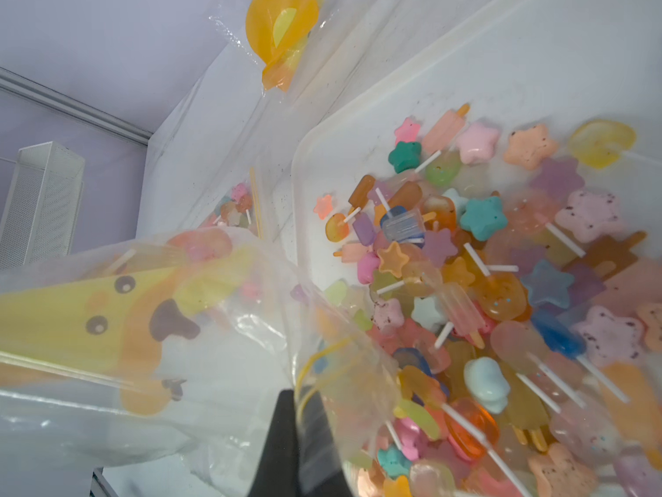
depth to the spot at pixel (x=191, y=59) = 53.8 centimetres
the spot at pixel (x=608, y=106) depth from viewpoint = 16.5 centimetres
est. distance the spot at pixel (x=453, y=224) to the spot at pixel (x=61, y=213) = 63.6 centimetres
